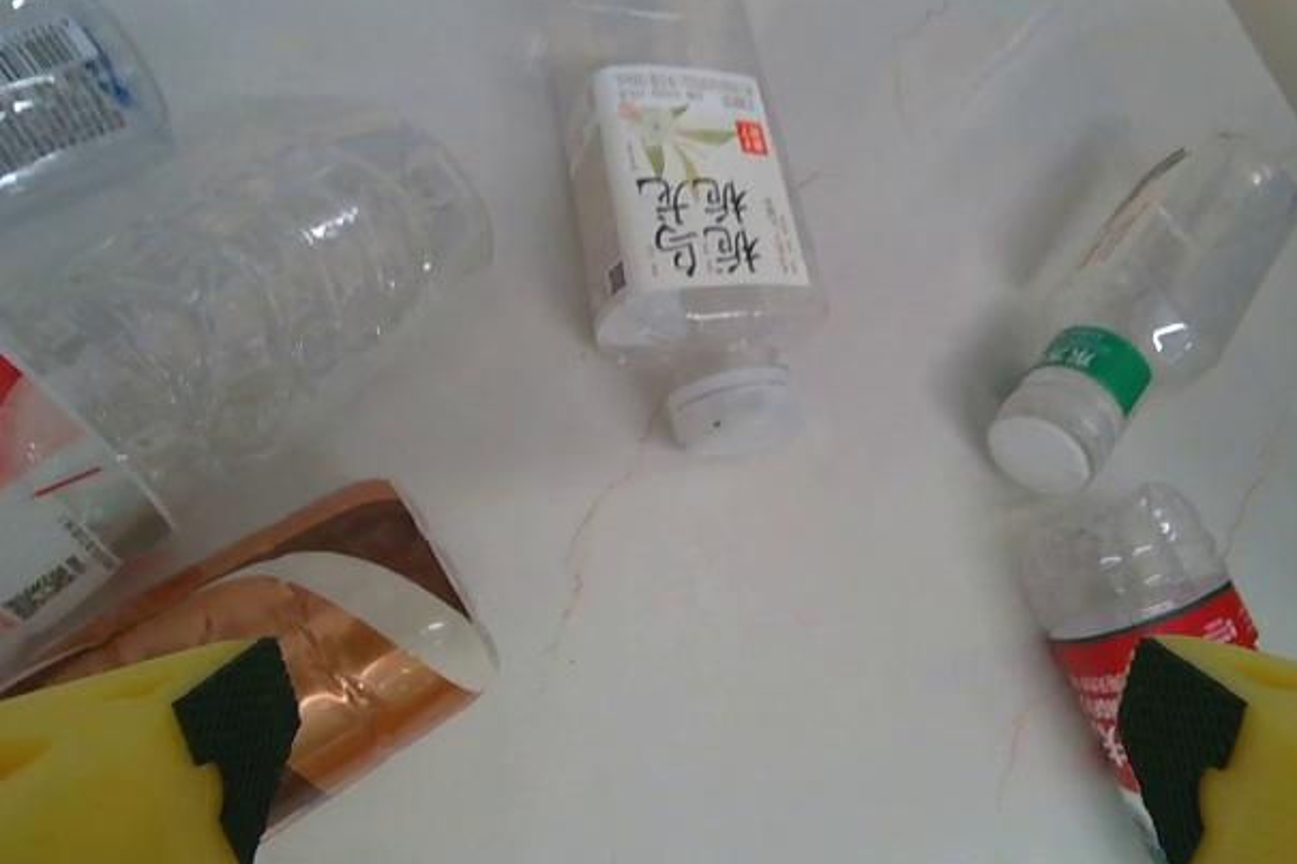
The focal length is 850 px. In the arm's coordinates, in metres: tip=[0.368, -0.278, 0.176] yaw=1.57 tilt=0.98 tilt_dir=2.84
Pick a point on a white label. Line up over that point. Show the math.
White label: pixel (687, 198)
Going straight down, the gripper lands at: (461, 747)
Error right in the image ≈ 0.043 m
Error up in the image ≈ 0.153 m
Image right, in the arm's axes = (cos(yaw), sin(yaw)) = (cos(1.57), sin(1.57)) = (0.001, 1.000)
Image up, in the arm's axes = (-sin(yaw), cos(yaw)) = (-1.000, 0.001)
Move = error right · image right + error up · image up = 0.043 · (0.001, 1.000) + 0.153 · (-1.000, 0.001) = (-0.153, 0.043) m
New position = tip + move = (0.368, -0.278) + (-0.153, 0.043) = (0.215, -0.235) m
Length of the move = √((-0.153)² + 0.043²) = 0.159 m
Lined up to begin with (within 0.02 m)? 0.159 ≥ 0.02, so no
